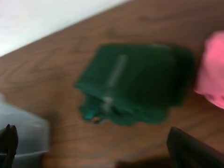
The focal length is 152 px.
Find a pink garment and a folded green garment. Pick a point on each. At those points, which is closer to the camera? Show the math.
Pink garment: pixel (222, 76), depth ≈ 19.2 cm
Folded green garment: pixel (136, 84), depth ≈ 22.3 cm
Compare the depths: 19.2 < 22.3
Closer: pink garment
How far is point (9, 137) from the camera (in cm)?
8.6
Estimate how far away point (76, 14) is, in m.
0.39
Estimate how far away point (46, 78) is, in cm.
38.4
